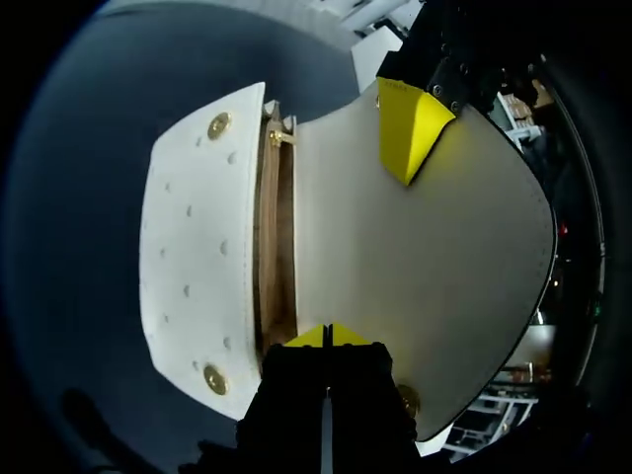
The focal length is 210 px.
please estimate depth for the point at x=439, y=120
5.8 cm
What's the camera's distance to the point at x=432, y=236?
7.5 cm
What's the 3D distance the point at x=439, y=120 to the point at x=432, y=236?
4.5 cm
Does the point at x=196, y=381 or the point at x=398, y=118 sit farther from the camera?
the point at x=196, y=381
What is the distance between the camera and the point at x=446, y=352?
6.5 cm
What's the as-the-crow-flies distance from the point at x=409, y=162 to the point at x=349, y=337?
8.2 cm
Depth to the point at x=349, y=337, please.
9.4 cm
